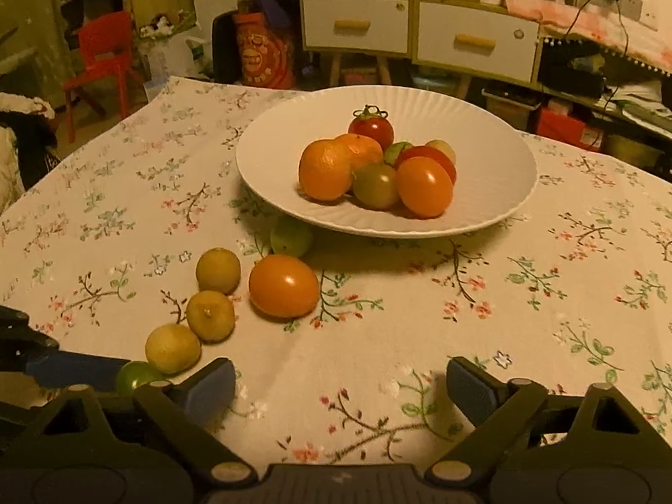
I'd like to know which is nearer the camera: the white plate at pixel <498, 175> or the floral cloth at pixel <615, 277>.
floral cloth
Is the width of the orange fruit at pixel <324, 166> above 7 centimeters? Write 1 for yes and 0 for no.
0
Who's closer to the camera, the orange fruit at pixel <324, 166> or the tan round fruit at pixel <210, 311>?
tan round fruit
